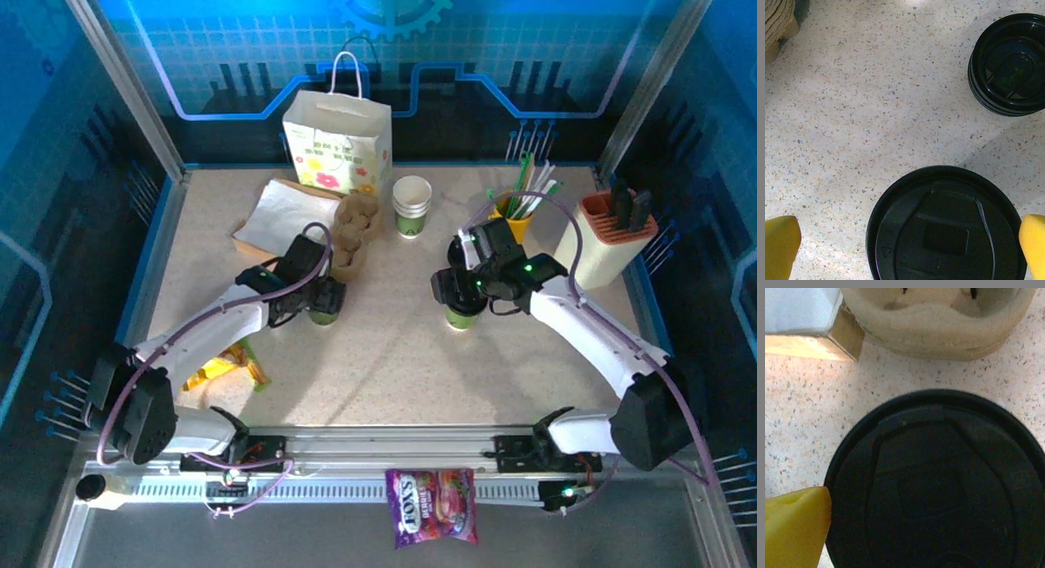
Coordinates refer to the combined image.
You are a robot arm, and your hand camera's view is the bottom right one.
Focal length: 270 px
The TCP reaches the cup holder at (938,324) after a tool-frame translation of 0.00 m to the right, 0.05 m up and 0.07 m forward.
